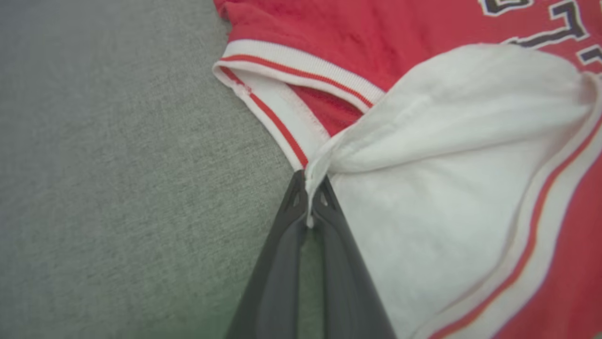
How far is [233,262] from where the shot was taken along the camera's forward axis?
0.10 metres

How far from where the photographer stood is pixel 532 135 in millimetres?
96

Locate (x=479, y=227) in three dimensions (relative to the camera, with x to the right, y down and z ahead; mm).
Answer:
(71, 27, 90)

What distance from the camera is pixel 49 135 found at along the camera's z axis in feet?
0.39

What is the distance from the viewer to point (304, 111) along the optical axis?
11.2cm

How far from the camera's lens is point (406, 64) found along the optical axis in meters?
0.11

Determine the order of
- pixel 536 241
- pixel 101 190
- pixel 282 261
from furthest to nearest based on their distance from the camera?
pixel 101 190 → pixel 536 241 → pixel 282 261

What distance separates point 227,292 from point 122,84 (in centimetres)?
12.6

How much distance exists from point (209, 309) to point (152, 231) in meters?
0.04

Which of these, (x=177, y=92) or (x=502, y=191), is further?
(x=177, y=92)

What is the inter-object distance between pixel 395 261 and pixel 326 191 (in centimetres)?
3.9

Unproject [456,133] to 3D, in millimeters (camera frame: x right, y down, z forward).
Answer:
(66, -11, 97)

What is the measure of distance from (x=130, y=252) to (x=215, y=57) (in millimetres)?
107

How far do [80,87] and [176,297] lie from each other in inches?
5.16

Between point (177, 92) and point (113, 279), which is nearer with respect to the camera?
point (113, 279)

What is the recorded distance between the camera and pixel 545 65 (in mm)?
97

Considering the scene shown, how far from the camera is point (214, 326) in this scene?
3.48 inches

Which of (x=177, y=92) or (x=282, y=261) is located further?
(x=177, y=92)

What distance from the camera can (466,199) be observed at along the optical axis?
3.69 inches

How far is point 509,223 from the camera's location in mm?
90

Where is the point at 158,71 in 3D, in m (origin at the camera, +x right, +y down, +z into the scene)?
(-0.081, -0.051, 0.128)

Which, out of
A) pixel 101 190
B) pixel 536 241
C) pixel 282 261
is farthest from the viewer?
pixel 101 190

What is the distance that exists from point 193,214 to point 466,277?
0.12m
